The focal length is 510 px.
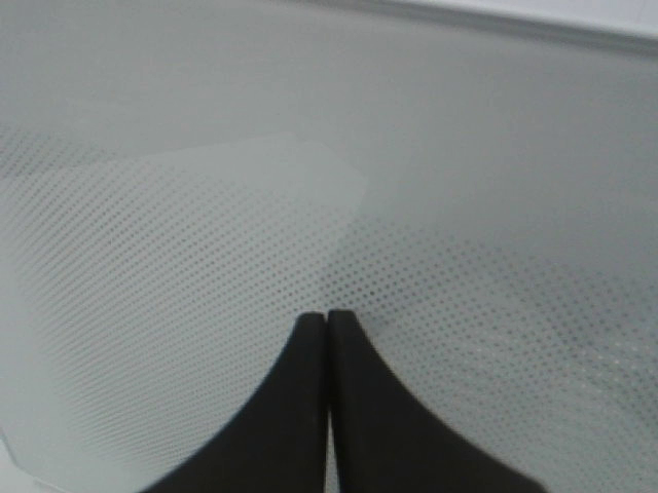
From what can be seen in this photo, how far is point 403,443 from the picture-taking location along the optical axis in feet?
0.224

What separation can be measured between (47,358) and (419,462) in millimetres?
191

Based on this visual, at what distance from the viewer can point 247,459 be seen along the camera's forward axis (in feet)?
0.215

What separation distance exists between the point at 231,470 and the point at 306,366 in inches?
1.21

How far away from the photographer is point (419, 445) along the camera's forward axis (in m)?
0.067

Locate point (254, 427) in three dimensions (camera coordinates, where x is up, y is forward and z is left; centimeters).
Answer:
(-3.0, 7.4, 1.1)

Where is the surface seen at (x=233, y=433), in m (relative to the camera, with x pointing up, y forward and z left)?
(-0.030, 0.073, 0.013)

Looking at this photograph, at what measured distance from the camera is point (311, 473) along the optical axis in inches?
2.44

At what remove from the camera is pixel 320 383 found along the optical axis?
92mm

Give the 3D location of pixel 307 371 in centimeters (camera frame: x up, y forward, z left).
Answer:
(-2.6, 9.1, 0.3)

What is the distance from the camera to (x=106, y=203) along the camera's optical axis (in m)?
0.169

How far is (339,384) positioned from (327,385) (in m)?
0.013

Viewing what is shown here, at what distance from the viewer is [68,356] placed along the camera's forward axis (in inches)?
7.94

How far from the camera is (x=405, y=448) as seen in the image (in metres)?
0.067

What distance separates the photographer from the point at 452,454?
66mm
